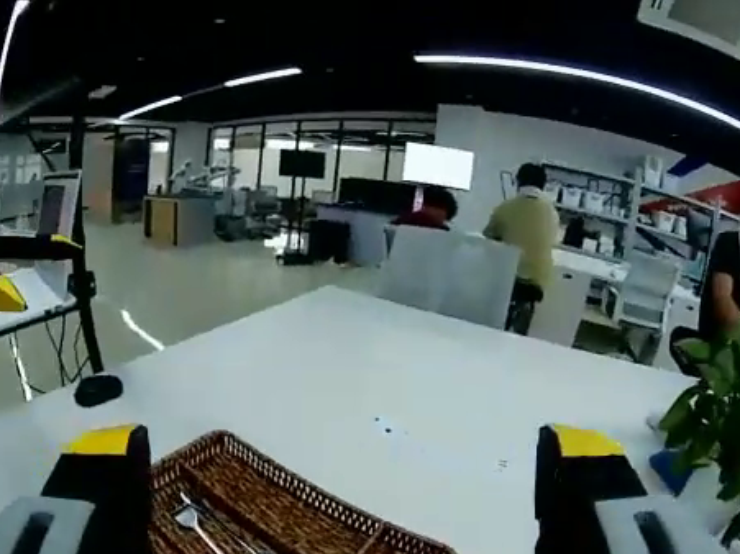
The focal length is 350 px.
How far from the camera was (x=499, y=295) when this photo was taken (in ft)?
3.59

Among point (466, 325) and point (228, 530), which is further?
point (466, 325)

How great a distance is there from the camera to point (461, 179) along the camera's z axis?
2927 millimetres

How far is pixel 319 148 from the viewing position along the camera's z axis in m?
5.56

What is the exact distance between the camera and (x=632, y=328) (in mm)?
2044

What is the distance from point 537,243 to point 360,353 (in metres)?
1.72

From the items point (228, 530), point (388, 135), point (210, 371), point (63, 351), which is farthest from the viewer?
point (388, 135)

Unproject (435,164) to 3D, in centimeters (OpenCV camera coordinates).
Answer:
(58.4, -97.7, 288.5)

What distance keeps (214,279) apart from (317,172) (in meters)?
1.82

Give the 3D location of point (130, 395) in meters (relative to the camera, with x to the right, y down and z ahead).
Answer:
(-0.419, 0.212, 0.479)

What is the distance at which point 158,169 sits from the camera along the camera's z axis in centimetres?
512.7

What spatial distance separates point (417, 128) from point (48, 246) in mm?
5572

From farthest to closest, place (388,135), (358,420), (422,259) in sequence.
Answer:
(388,135), (422,259), (358,420)

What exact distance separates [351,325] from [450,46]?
11.696ft

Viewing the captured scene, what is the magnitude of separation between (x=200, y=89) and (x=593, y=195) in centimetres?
578.4

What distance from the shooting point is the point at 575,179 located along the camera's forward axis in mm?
4037

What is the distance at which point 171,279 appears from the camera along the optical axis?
10.915ft

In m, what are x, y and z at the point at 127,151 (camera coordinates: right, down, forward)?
(-4.170, -2.251, 4.677)

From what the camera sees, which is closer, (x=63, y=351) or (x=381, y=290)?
(x=381, y=290)

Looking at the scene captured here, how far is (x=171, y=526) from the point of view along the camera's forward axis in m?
0.27

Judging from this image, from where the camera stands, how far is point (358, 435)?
51.2 centimetres

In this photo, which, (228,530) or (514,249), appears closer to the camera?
(228,530)

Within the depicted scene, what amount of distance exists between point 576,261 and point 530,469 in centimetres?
285.8
